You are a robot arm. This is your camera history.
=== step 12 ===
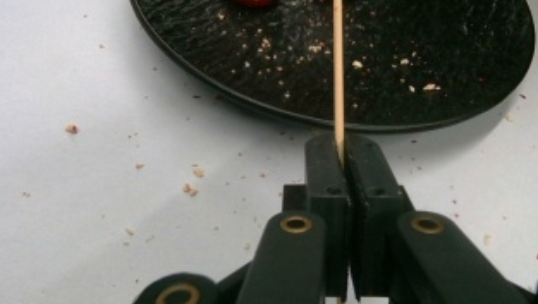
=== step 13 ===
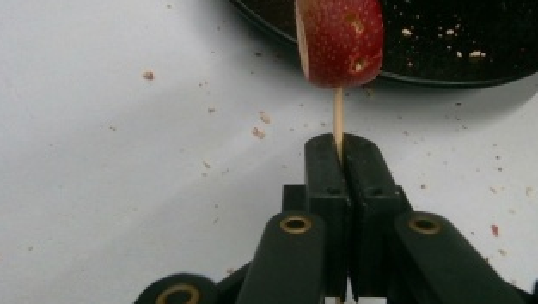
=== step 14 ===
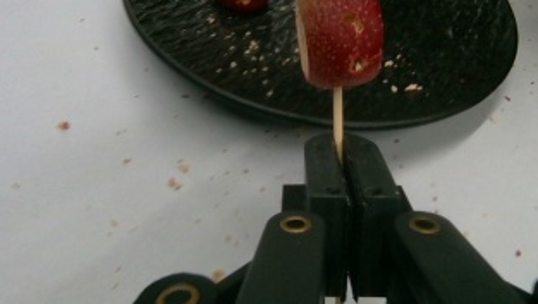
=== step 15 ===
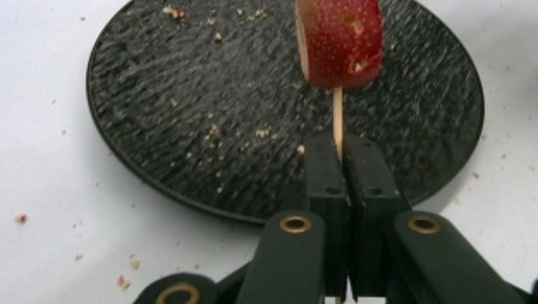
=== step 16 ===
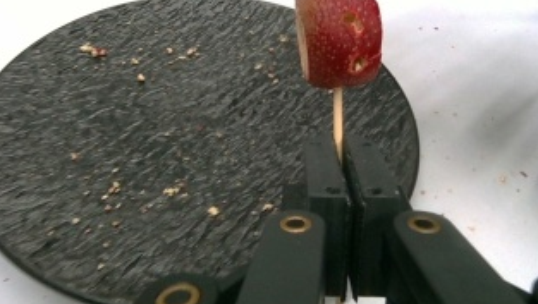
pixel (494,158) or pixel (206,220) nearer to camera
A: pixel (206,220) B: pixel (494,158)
A
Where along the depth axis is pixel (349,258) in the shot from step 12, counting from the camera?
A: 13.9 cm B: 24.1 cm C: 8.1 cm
C
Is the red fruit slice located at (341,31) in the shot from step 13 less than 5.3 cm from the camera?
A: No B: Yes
A
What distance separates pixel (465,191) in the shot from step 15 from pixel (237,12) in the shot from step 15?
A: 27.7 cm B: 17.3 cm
B
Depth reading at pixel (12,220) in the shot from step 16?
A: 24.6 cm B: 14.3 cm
B
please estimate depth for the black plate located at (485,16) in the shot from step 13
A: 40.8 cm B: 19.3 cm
B
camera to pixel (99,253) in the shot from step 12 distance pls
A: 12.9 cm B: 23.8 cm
A
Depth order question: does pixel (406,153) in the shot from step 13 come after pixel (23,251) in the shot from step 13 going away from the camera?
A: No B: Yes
B
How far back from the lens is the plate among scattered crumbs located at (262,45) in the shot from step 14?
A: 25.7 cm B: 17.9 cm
B
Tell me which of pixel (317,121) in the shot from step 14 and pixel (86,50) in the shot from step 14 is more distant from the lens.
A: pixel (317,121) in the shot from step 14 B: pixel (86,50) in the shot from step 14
B
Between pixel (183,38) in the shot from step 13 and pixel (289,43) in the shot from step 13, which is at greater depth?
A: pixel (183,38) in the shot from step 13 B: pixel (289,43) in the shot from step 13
A
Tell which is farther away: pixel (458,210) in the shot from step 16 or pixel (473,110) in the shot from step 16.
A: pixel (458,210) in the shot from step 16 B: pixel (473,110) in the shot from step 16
B
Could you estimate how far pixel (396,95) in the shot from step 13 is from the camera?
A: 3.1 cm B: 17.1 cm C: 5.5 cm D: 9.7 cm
B
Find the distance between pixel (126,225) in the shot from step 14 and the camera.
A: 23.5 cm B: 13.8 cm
B
